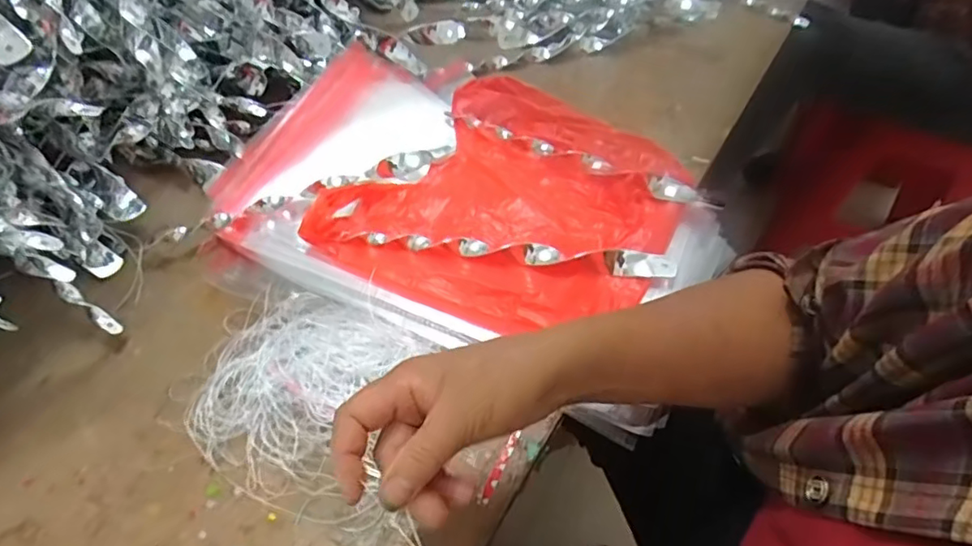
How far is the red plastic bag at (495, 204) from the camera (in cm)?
52.9
